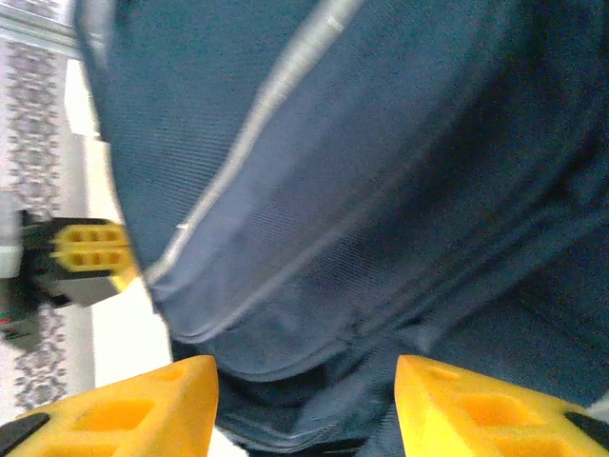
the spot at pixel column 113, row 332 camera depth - 55.3 cm.
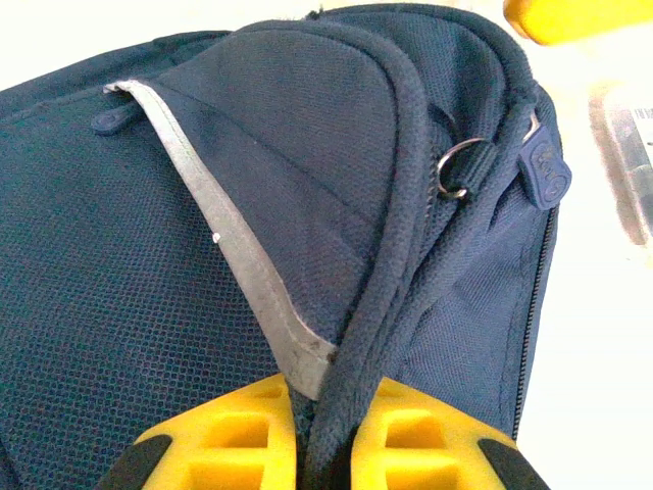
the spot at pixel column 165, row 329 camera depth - 13.4 cm.
